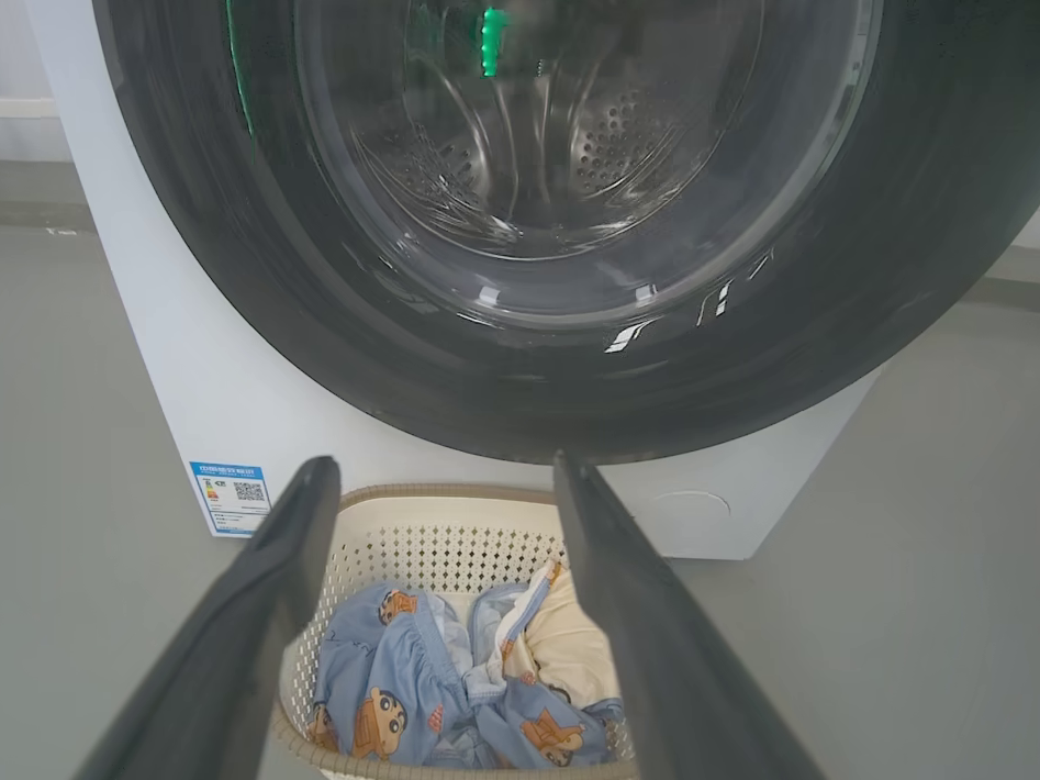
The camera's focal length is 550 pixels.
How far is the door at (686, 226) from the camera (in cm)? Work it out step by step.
Real size ≈ 48.9 cm
Edge pixels: (176, 226), (1021, 226)
Size in the image = 1021 − 176 = 845 px
Depth = focal length × real size ÷ size in the image = 550 × 48.9 ÷ 845 = 31.8 cm
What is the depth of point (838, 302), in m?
0.344
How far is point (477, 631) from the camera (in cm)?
51.4
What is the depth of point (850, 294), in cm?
34.0
